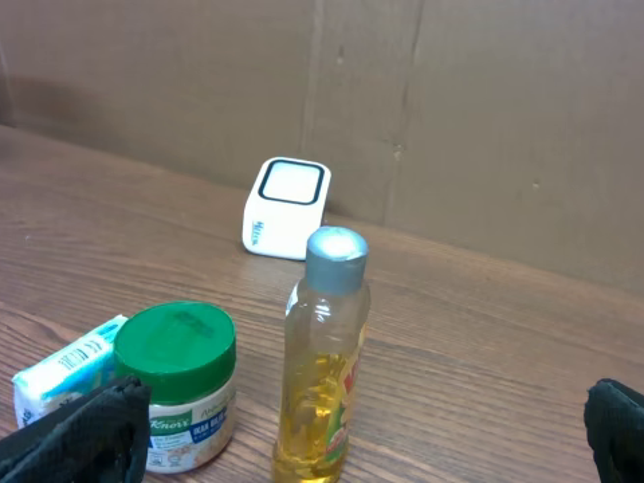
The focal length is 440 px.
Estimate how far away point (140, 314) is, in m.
0.26
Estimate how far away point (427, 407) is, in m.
0.34
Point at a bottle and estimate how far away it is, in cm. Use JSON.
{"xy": [330, 299], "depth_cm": 21.7}
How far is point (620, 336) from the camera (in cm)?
48.4
